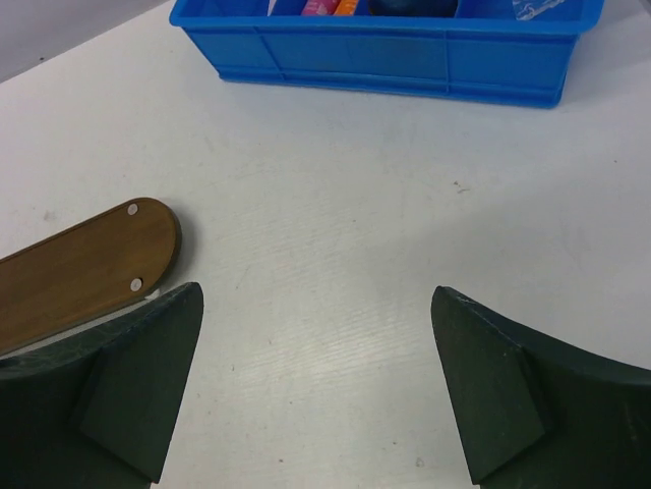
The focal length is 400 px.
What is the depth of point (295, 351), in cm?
31.9
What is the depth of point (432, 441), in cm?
27.0
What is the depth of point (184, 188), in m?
0.41
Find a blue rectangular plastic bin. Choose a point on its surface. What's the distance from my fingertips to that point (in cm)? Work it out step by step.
Where the fingertips would meet: pixel (315, 293), depth ~ 14.9 cm
Blue rectangular plastic bin: pixel (482, 55), depth ~ 29.0 cm
Forward = object depth - fingertip depth = 29.0 - 14.9 = 14.1 cm
Right of the fingertips ~ 11.9 cm
Down from the fingertips ~ -15.6 cm
Straight-line distance = sqrt(forward**2 + right**2 + down**2) = sqrt(14.1**2 + 11.9**2 + (-15.6)**2) = 24.2 cm
